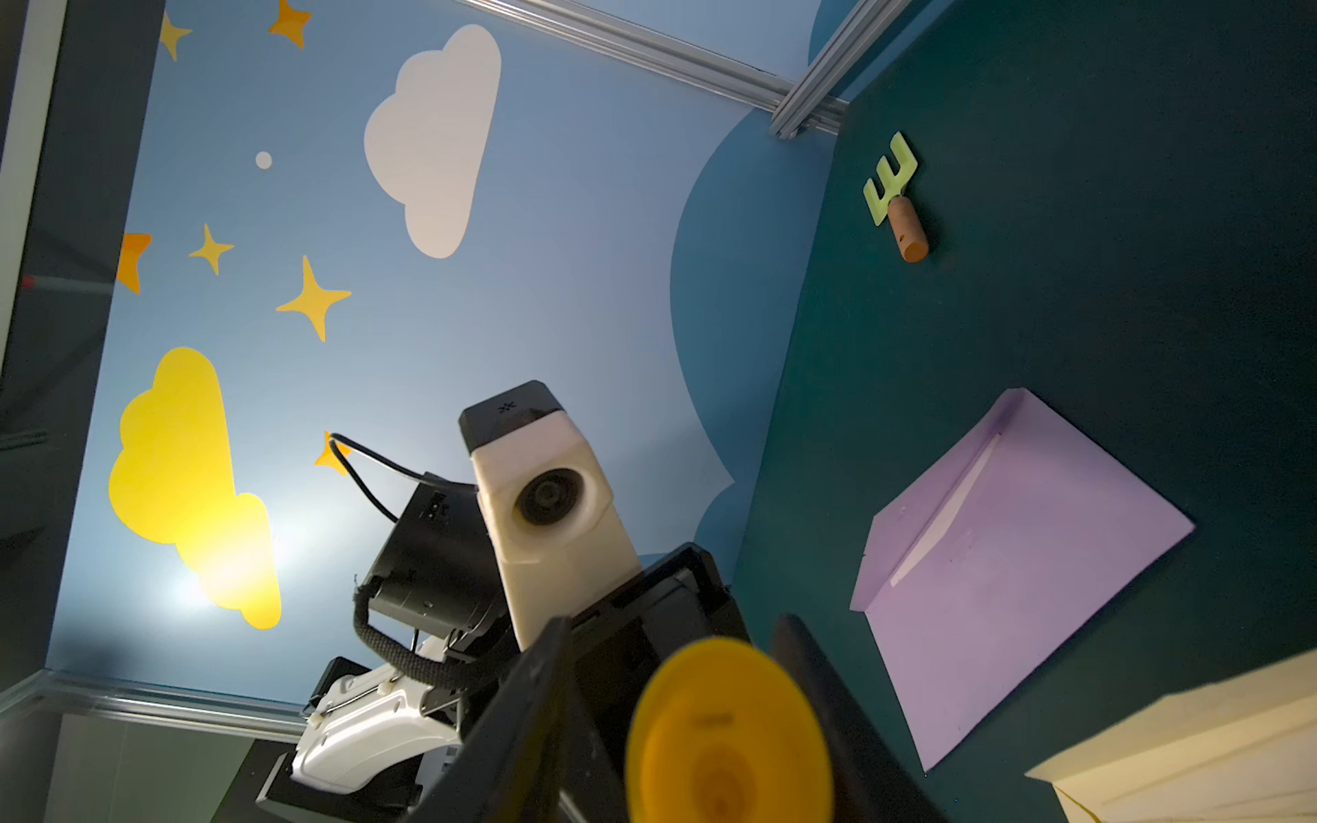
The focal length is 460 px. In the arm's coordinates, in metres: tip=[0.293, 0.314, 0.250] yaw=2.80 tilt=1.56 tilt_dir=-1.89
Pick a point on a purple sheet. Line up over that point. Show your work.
Purple sheet: at (1058, 527)
Spot straight below the gripper: (683, 650)
Offset right in the image ~ -0.028 m (measured parallel to the ground, though from here the point appears right of the landing spot)
Offset up in the image ~ 0.135 m
Image right, in the arm's axes = (cos(yaw), sin(yaw)) = (cos(2.80), sin(2.80)) = (-0.942, 0.335)
Image up, in the arm's axes = (-sin(yaw), cos(yaw)) = (-0.335, -0.942)
Move = offset right * image right + offset up * image up = -0.028 * (-0.942, 0.335) + 0.135 * (-0.335, -0.942) = (-0.019, -0.137) m
Target = tip + move = (0.293, 0.314) + (-0.019, -0.137) = (0.274, 0.177) m
Length of the move = sqrt((-0.019)**2 + (-0.137)**2) = 0.138 m
Lined up to begin with (within 0.02 m)? 0.138 >= 0.02, so no
